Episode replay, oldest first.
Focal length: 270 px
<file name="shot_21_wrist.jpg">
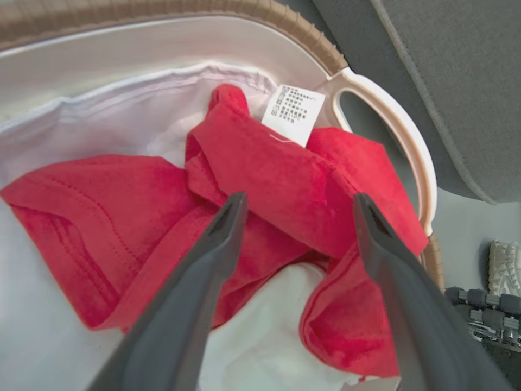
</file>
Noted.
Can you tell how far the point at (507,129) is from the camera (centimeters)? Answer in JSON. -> {"value_cm": 20.8}
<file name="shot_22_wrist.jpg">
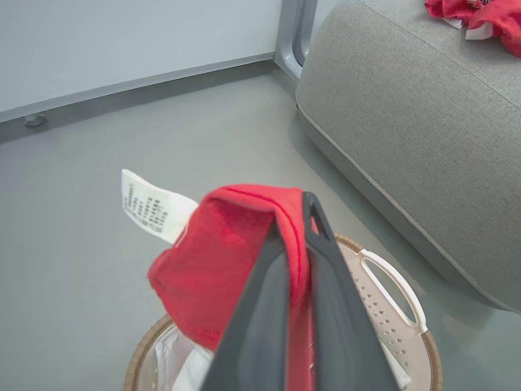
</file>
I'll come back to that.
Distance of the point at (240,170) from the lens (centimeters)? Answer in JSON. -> {"value_cm": 62.0}
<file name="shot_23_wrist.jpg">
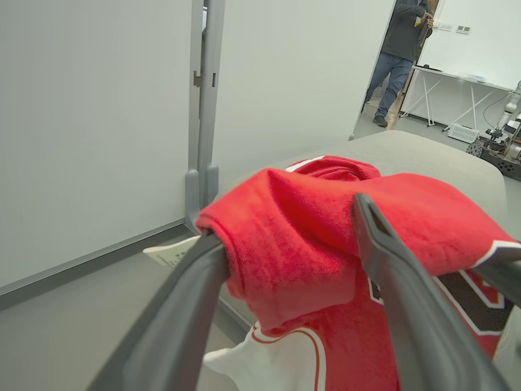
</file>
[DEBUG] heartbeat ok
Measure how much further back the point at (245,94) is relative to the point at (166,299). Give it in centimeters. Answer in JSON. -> {"value_cm": 76.8}
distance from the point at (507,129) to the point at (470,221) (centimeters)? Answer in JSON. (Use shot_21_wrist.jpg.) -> {"value_cm": 42.3}
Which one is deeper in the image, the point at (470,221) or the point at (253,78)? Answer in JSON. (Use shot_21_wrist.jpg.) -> {"value": "point at (470,221)"}
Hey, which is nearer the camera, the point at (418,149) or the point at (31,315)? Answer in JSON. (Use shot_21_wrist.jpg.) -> {"value": "point at (418,149)"}
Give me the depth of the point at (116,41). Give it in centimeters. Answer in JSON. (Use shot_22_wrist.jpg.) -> {"value_cm": 56.3}
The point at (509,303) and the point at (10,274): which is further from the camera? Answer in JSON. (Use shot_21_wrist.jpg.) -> {"value": "point at (509,303)"}
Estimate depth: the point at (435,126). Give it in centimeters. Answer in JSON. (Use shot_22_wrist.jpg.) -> {"value_cm": 33.5}
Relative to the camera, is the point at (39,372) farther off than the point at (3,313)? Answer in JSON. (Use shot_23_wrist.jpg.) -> {"value": false}
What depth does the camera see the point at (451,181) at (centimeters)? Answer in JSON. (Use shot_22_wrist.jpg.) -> {"value_cm": 34.0}
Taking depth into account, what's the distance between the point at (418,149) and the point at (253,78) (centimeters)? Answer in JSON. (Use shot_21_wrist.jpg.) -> {"value_cm": 11.5}
